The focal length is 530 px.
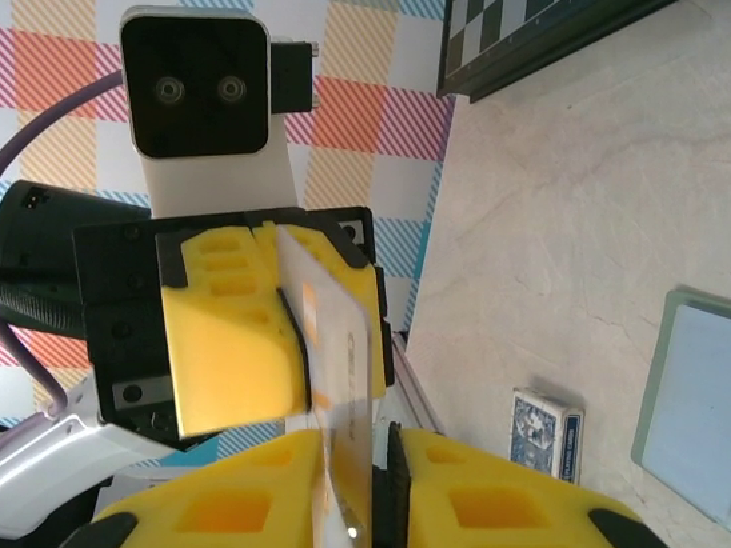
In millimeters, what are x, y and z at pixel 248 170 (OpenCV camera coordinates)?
(-39, -35, 173)

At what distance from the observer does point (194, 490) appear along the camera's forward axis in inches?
2.69

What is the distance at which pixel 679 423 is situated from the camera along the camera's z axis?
0.912 feet

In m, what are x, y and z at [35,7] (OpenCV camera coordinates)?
(-0.362, -0.292, 0.550)

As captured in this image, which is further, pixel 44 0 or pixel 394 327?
pixel 394 327

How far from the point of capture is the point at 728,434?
0.252 m

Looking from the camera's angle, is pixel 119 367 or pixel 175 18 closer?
pixel 175 18

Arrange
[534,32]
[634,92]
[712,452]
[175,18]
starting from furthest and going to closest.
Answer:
[534,32] > [634,92] > [712,452] > [175,18]

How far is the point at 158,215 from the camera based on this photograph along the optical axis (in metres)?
0.168

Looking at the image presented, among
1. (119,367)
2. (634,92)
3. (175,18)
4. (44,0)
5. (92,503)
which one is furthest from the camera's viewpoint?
(44,0)

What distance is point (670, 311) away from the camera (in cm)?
29.9

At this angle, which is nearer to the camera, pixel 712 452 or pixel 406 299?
pixel 712 452

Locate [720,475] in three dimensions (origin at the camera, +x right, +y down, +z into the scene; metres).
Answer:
(0.168, 0.095, 0.254)

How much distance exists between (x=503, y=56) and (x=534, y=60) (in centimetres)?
2.7

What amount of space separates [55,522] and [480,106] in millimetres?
544

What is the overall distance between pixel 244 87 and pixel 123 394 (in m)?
0.107

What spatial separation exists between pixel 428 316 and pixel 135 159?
0.412m

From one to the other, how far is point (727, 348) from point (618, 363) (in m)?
0.086

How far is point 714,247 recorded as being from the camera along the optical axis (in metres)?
0.276

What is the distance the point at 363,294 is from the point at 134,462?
268 mm

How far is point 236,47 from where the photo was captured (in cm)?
15.4

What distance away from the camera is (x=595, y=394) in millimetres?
358

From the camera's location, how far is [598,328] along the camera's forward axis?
0.361 metres
